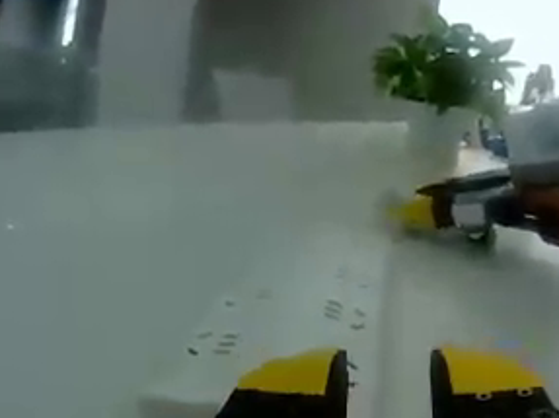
Please report the distance between the lens and point [550, 391].
A) 17.1 cm B) 10.2 cm
A)
What's the depth to point [337, 53]?
A) 681.1 cm B) 420.1 cm C) 259.1 cm D) 159.8 cm
C)
does point [361, 290] sit closer to the lens than point [213, 37] does
A) Yes B) No
A)
